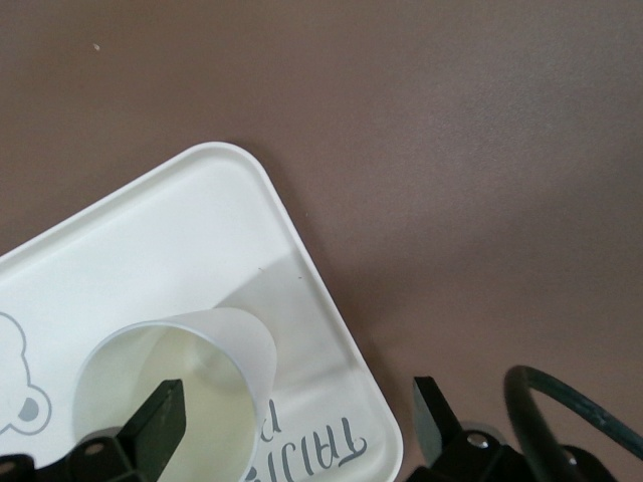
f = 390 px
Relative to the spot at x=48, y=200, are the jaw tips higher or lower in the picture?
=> lower
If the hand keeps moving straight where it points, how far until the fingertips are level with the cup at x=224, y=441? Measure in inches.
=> 0.7 inches
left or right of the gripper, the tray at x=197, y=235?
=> left
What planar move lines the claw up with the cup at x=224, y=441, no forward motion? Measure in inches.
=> left by 1.5 inches; down by 1.5 inches
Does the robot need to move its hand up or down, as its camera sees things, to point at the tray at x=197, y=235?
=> up
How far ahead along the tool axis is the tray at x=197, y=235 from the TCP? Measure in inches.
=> 2.9 inches
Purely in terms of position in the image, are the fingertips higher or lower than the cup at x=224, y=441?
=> higher
